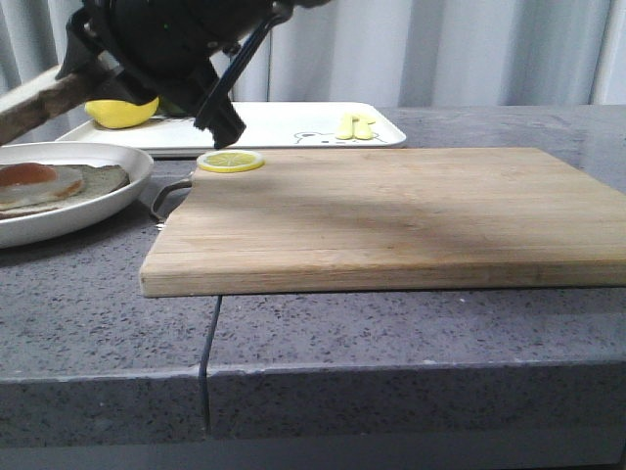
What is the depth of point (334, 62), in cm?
83.7
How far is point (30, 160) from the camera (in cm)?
43.5
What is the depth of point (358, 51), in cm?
80.6
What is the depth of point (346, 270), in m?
0.255
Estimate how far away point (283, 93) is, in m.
0.795
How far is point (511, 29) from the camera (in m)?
0.782
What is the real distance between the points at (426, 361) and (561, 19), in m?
0.824
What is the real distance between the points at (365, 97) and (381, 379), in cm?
68.3
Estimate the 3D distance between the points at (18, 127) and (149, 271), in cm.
13.5
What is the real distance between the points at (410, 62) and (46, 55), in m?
0.630
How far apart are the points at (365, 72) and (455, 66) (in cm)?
16.4
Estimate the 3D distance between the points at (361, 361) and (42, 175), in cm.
27.4
